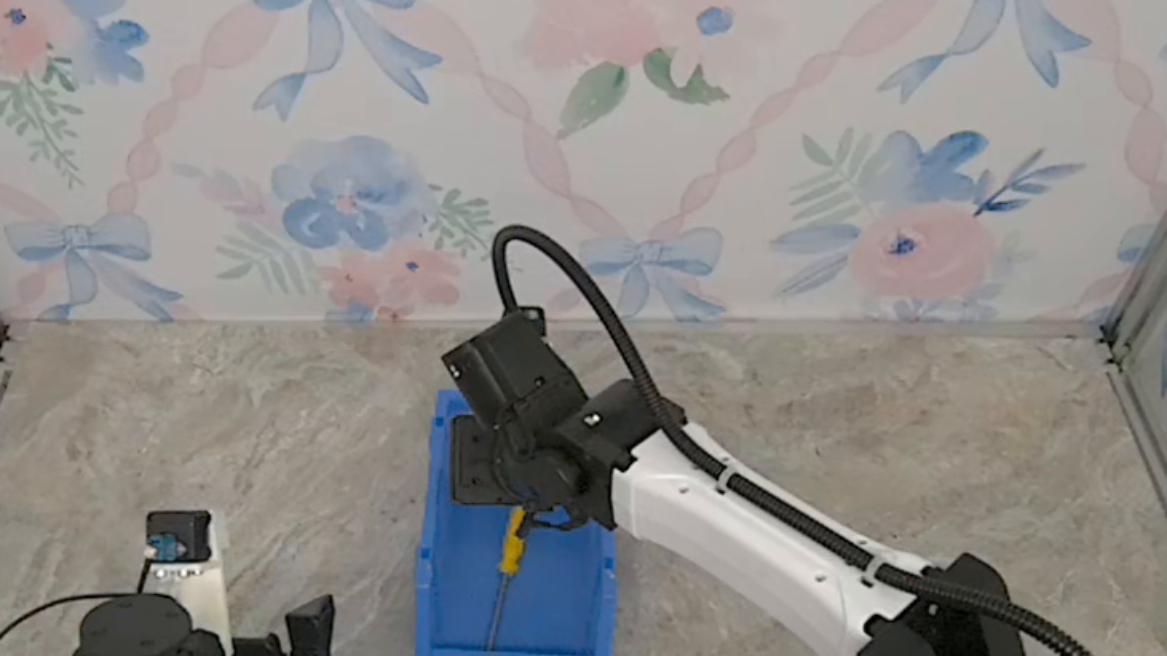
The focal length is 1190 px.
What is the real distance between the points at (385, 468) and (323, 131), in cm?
31.2
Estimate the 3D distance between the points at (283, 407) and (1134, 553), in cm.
78.9
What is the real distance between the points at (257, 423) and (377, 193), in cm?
24.9
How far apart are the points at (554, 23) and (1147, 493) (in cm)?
68.8
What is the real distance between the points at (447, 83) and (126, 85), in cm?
28.2
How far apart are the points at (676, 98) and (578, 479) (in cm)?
49.8
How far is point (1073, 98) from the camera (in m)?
1.048
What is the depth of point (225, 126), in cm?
108.0
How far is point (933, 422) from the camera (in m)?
1.152
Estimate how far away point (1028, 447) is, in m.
1.131
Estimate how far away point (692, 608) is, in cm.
102.0
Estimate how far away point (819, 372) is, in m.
1.191
